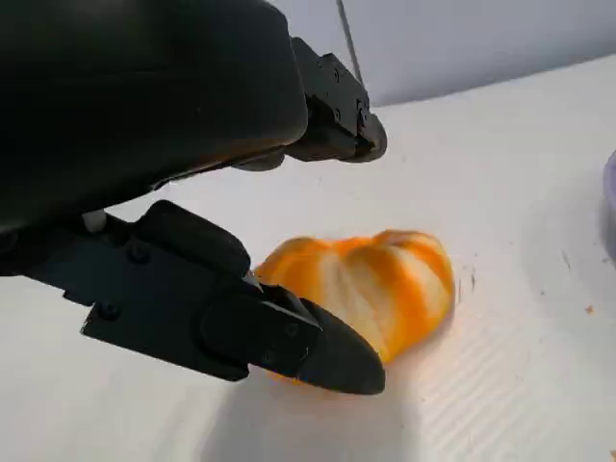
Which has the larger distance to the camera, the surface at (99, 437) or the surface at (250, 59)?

the surface at (99, 437)

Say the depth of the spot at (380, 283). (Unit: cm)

about 16.9 cm

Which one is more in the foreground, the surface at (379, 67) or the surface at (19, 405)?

the surface at (19, 405)

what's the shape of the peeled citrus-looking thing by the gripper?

rounded and lobed, with segments

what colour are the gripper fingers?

black

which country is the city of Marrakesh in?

Marrakesh is in Morocco.

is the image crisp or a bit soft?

a bit soft and blurry

